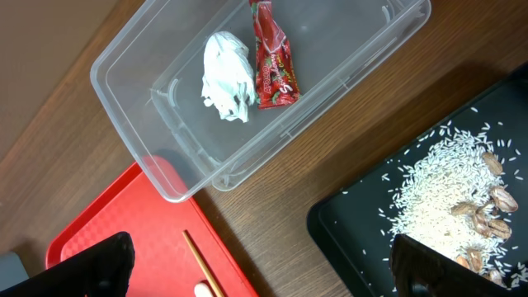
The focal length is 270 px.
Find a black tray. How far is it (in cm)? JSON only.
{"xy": [345, 222], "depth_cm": 30.5}
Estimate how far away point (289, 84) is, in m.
0.311
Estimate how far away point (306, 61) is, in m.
0.320
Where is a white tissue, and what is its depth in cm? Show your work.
Location: (228, 73)
Opposite edges: (227, 119), (232, 34)
Apparent size = √((232 − 227)² + (119 − 34)²) = 85 px
True size ≈ 10.1 cm
Distance from the camera = focal length × true size / apparent size = 270 × 10.1 / 85 = 32.1 cm
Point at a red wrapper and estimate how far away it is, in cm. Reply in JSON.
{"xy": [277, 89], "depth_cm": 31.1}
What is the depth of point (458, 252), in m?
0.268
